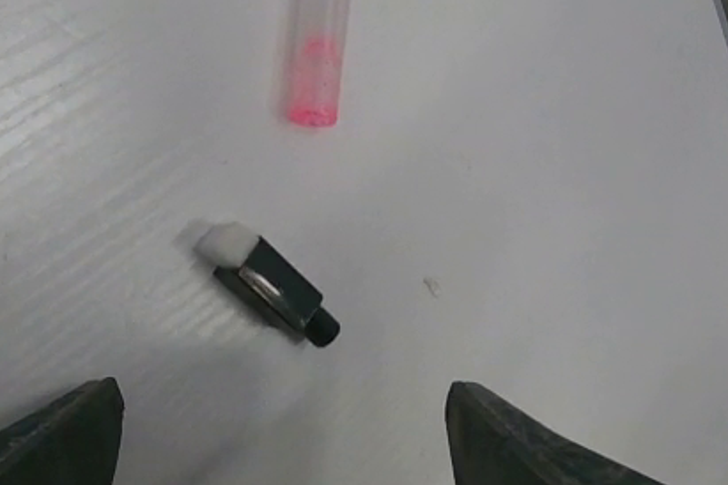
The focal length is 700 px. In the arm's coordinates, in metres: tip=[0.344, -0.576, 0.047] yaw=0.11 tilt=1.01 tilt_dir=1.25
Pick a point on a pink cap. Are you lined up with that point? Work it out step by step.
Pink cap: pixel (317, 43)
Going straight down, the gripper lands at: (234, 384)
Offset right in the image ~ 0.020 m
Offset up in the image ~ 0.084 m
Image right, in the arm's axes = (cos(yaw), sin(yaw)) = (cos(0.11), sin(0.11)) = (0.994, 0.110)
Image up, in the arm's axes = (-sin(yaw), cos(yaw)) = (-0.110, 0.994)
Move = offset right * image right + offset up * image up = 0.020 * (0.994, 0.110) + 0.084 * (-0.110, 0.994) = (0.011, 0.086) m
Goal = tip + move = (0.344, -0.576) + (0.011, 0.086) = (0.355, -0.490) m
Length of the move = sqrt(0.011**2 + 0.086**2) = 0.087 m
Lined up (within 0.02 m)? 0.087 >= 0.02, so no
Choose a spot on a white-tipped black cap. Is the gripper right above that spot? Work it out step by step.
White-tipped black cap: pixel (278, 291)
Going straight down, the gripper lands at: (234, 384)
Offset right in the image ~ 0.007 m
Offset up in the image ~ 0.022 m
Image right, in the arm's axes = (cos(yaw), sin(yaw)) = (cos(0.11), sin(0.11)) = (0.994, 0.110)
Image up, in the arm's axes = (-sin(yaw), cos(yaw)) = (-0.110, 0.994)
Move = offset right * image right + offset up * image up = 0.007 * (0.994, 0.110) + 0.022 * (-0.110, 0.994) = (0.005, 0.023) m
Goal = tip + move = (0.344, -0.576) + (0.005, 0.023) = (0.349, -0.553) m
Length of the move = sqrt(0.005**2 + 0.023**2) = 0.024 m
Lined up (within 0.02 m)? 0.024 >= 0.02, so no
